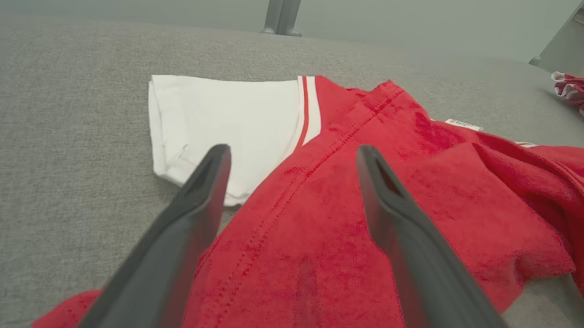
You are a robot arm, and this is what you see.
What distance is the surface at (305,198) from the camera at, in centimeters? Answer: It's about 17 centimeters away.
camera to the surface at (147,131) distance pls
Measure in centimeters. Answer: The camera is 20 centimeters from the surface at (147,131).
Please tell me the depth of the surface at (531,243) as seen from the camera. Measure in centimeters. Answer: I'd estimate 18 centimeters.
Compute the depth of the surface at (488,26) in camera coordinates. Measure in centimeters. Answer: The surface at (488,26) sits about 90 centimeters away.
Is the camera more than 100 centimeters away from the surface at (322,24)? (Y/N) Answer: N.
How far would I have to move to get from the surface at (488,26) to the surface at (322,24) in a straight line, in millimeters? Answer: Roughly 543 millimeters in a straight line.
